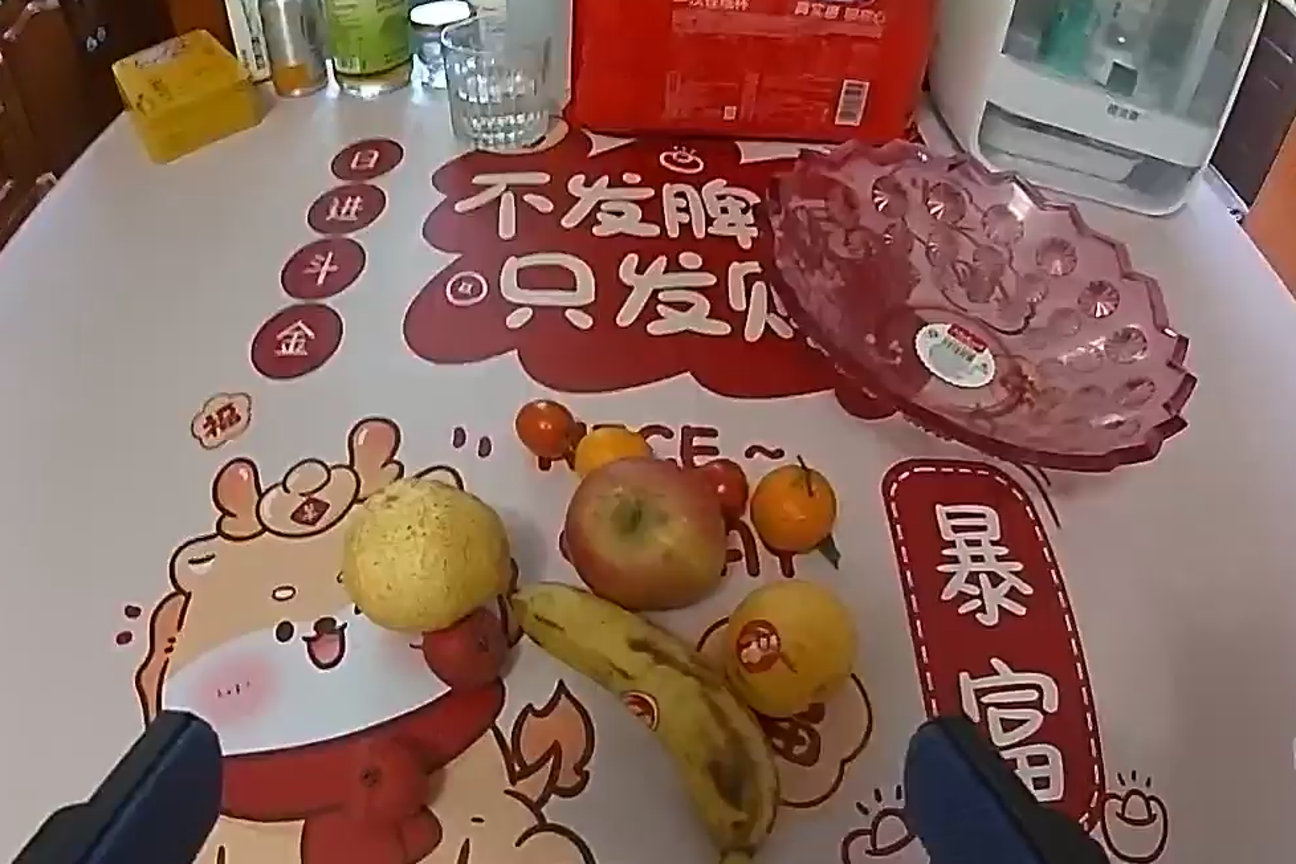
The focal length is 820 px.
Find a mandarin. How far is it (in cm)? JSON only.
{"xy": [791, 505], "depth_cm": 34.7}
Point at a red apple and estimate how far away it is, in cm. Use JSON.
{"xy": [644, 530], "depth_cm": 31.7}
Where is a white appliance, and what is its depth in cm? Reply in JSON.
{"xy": [1104, 31], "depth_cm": 44.9}
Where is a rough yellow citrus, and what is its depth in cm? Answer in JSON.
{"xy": [426, 555], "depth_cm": 29.2}
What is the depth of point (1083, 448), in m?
0.337
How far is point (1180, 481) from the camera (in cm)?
39.3
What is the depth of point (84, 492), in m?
0.391
